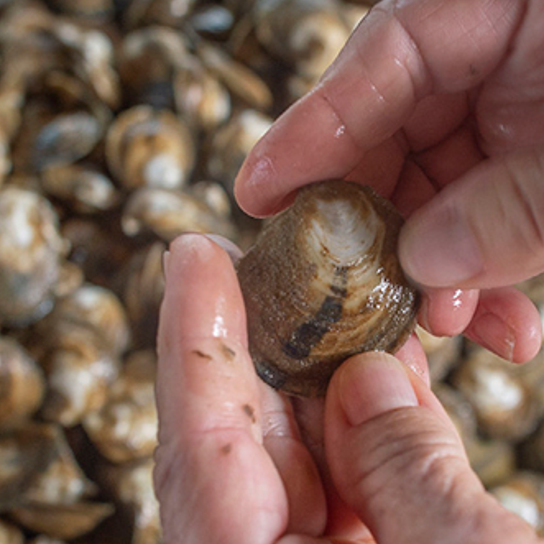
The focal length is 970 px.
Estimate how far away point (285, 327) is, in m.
0.191
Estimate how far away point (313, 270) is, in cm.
18.3
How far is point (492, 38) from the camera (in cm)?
19.2
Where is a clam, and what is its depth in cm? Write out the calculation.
Location: (324, 286)
Endpoints: (285, 390), (364, 186)
Span in the image = sqrt((364 - 285)^2 + (390 - 186)^2) = 219 px
Real span: about 4.2 cm
Distance from the camera = focal length * real span / span in the image = 970 * 4.2 / 219 = 18.6 cm
